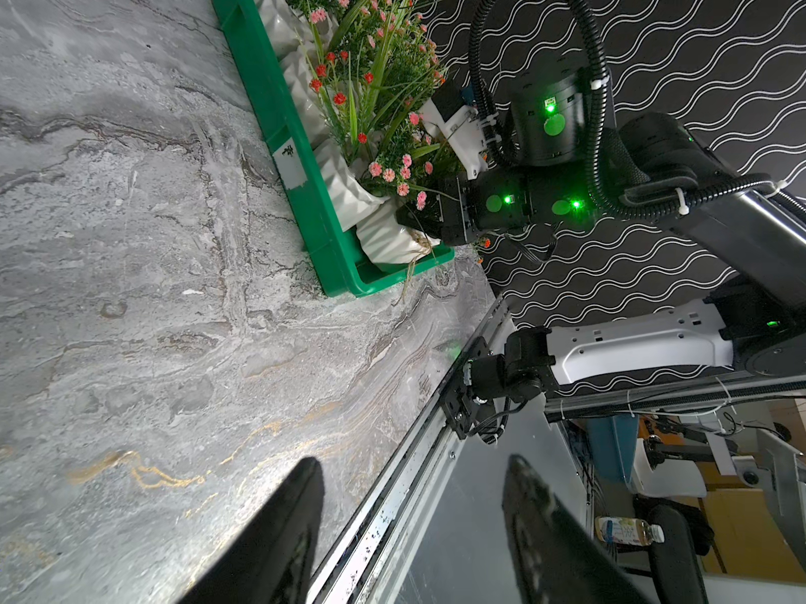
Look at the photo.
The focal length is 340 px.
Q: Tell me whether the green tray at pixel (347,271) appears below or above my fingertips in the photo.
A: above
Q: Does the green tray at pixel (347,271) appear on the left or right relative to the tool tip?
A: left
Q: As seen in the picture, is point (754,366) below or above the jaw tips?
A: above
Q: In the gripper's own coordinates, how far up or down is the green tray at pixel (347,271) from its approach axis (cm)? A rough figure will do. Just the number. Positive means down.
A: 5
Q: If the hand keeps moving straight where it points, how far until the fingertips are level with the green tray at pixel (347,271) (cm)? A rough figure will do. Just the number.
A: 25
